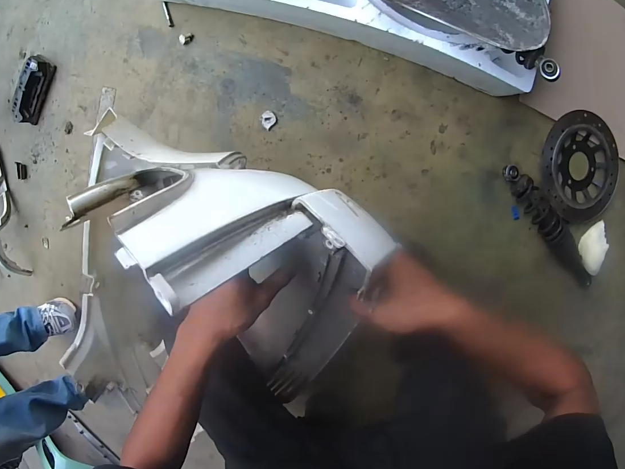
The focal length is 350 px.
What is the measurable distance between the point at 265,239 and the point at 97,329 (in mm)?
705

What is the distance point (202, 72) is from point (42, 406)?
0.905 m

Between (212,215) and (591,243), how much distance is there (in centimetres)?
74.9

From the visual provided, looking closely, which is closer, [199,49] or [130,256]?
[130,256]

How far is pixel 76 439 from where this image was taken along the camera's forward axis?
105.2 cm

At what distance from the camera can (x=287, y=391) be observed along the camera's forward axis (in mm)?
645

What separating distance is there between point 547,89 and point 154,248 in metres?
0.671

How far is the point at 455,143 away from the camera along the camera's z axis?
574 millimetres

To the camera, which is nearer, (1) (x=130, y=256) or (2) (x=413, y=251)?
(1) (x=130, y=256)

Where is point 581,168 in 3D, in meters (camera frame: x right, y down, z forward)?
(0.544, -0.115, 0.536)

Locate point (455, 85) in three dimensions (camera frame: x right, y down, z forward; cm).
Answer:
(25.8, -25.5, 54.0)

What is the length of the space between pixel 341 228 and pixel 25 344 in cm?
97.2

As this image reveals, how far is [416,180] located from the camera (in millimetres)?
600

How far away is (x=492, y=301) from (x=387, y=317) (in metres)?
0.443

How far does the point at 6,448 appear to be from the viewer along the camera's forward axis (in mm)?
441

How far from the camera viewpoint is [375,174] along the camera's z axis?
605 millimetres

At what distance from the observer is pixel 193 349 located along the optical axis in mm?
330

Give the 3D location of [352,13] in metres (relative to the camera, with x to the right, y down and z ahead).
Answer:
(0.062, -0.299, 0.408)

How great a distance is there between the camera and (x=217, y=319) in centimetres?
33.0

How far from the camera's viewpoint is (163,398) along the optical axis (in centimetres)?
33.0
